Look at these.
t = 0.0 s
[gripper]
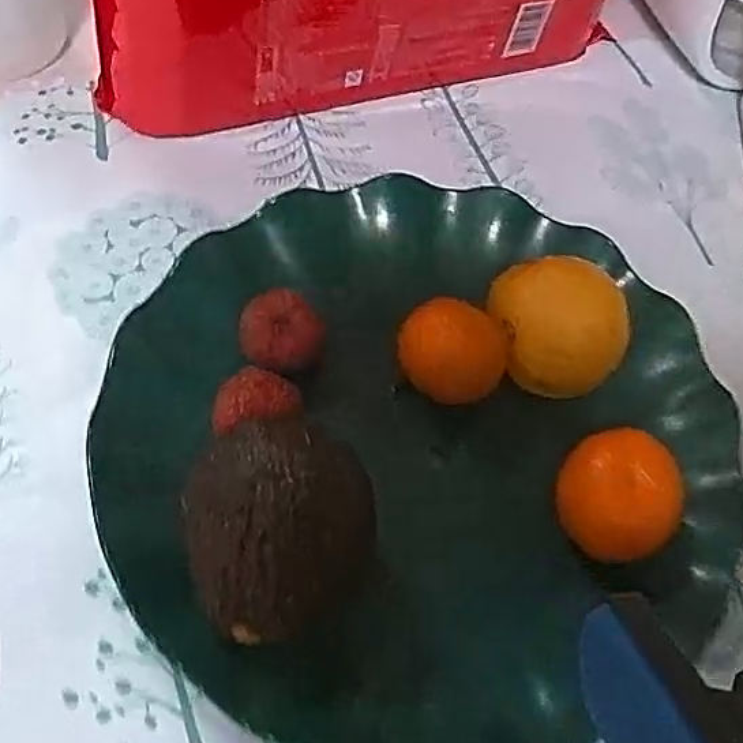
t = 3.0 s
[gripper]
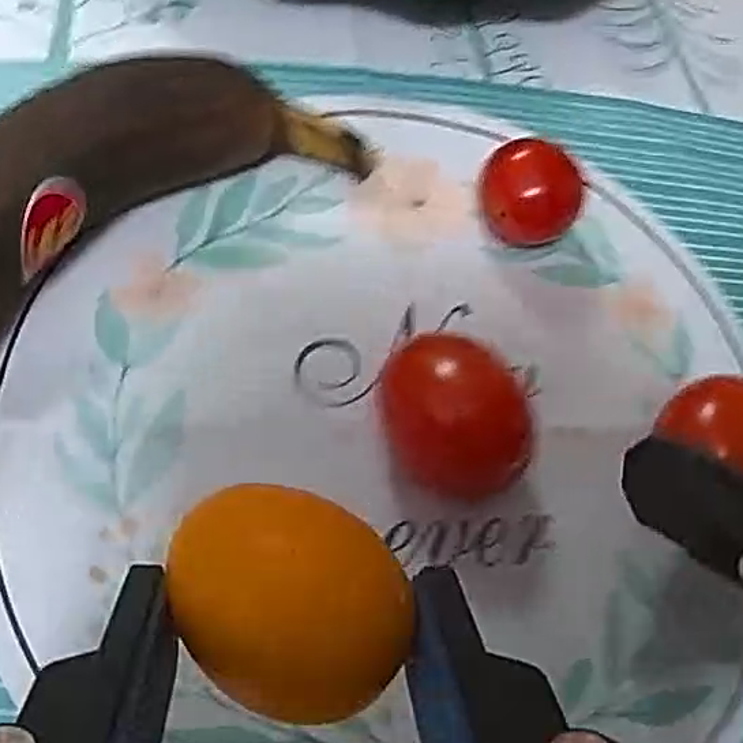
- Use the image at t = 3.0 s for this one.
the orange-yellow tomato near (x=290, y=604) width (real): 4 cm.
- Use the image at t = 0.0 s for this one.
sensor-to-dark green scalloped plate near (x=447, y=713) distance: 25 cm.
